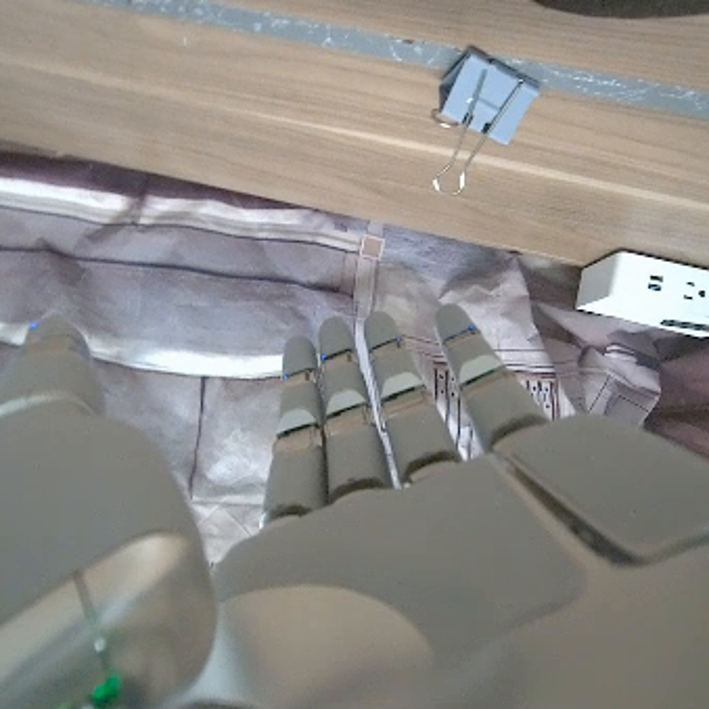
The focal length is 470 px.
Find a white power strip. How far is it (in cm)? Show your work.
Position in the image: (695, 302)
Edge pixels: (660, 326), (675, 263)
Apparent span = √((675 − 660)² + (326 − 263)²) = 65 px
Actual span ≈ 6.4 cm
Depth = focal length × actual span / apparent span = 470 × 6.4 / 65 = 46.3 cm
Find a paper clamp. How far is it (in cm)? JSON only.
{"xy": [486, 93], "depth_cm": 28.0}
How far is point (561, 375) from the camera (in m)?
0.518
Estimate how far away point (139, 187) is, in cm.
57.4
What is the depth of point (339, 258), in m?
0.567
